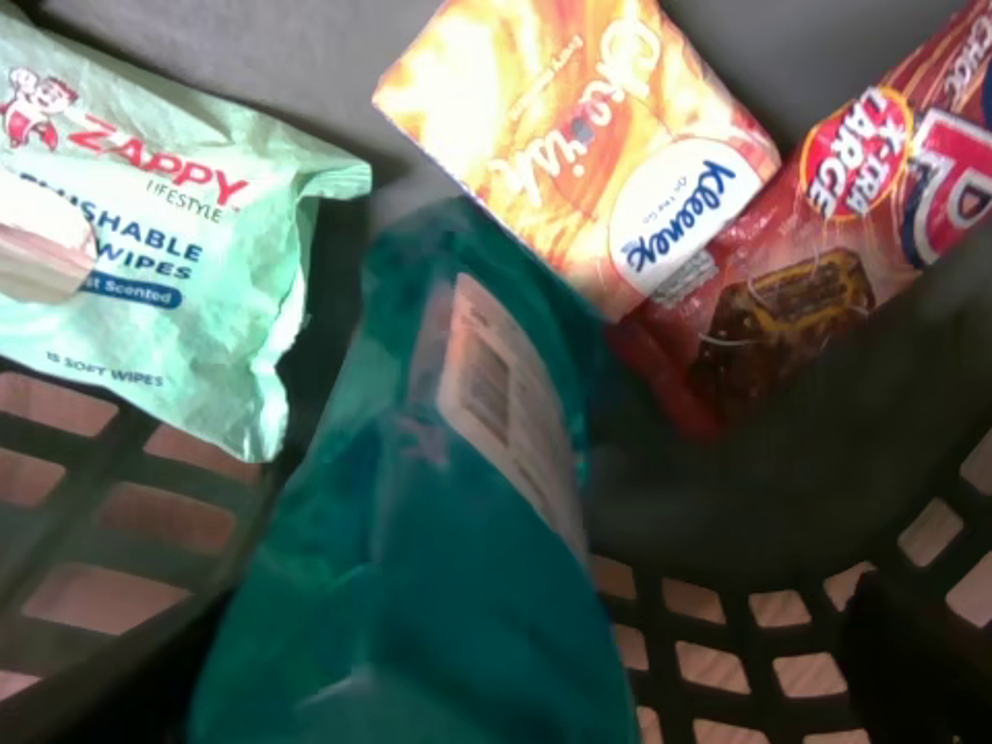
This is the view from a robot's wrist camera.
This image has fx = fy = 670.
If a tag for the gripper must sit beside it facing away from the red chocolate bar wrapper at (922, 153), should it go on the gripper's left or right side? Answer: Left
If this photo were mirrored left-to-right, would the green Zappy wipes pack at (85, 197) appear on the left or right of the teal packet at (439, 559)? Answer: Right
Suppose both were swapped for identical balls at the same spots. Which ball would appear tinier, the green Zappy wipes pack at (85, 197) or the teal packet at (439, 559)? Answer: The green Zappy wipes pack
Put a dot at the midpoint of the red chocolate bar wrapper at (922, 153) and the teal packet at (439, 559): is the red chocolate bar wrapper at (922, 153) to the dot's right or left? Answer: Right
Suppose the gripper grabbed at its current spot and missed the green Zappy wipes pack at (85, 197); from the camera's view, was the miss to the right or left of the green Zappy wipes pack at (85, 197)? Answer: Right
Measuring distance in pixels from the image's bottom edge, which of the green Zappy wipes pack at (85, 197) or the teal packet at (439, 559) is farther? Answer: The green Zappy wipes pack
